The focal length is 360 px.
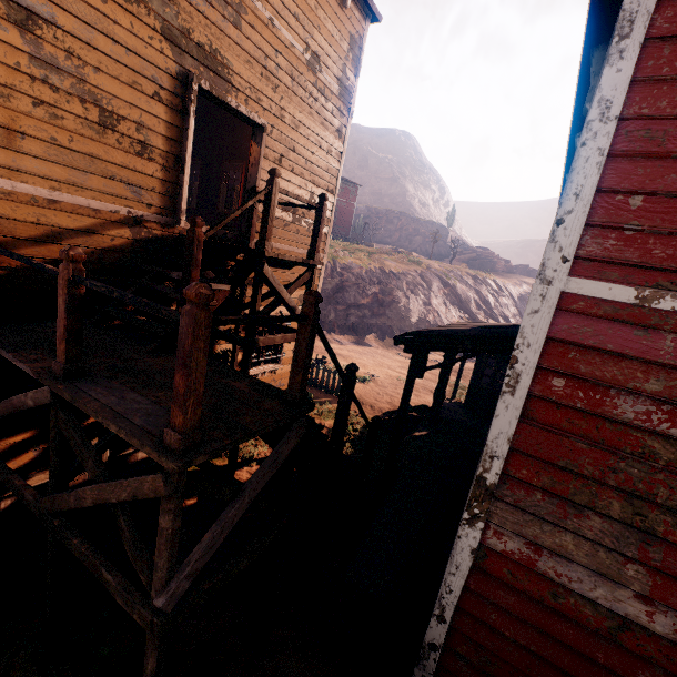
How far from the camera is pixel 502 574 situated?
9.10 feet

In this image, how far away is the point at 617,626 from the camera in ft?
7.96

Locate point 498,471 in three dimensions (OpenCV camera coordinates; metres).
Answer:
(1.23, 1.02, 2.71)

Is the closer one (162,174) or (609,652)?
(609,652)

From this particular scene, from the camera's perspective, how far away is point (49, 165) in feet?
14.8

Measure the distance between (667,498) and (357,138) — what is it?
295 ft

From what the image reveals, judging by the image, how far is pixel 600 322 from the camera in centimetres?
235

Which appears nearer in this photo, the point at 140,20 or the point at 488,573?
the point at 488,573

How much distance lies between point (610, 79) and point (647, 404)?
6.71ft

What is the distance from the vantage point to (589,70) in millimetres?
3385

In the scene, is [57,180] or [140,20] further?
[140,20]

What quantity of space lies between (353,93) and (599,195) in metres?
9.05

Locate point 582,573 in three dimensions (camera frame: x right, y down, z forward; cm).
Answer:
(174, 168, 251)

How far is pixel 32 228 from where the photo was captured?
178 inches

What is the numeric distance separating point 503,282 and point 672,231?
4014 cm

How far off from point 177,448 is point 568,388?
2747 millimetres

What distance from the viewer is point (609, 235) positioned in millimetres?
2293

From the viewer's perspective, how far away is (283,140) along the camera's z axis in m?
7.76

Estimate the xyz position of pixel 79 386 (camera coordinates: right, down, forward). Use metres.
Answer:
(-2.29, 0.43, 3.15)

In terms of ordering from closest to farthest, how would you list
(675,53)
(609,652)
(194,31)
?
(675,53) < (609,652) < (194,31)

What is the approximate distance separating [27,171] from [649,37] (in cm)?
603

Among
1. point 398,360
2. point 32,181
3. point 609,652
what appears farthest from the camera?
point 398,360

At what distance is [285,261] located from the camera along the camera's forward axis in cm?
588
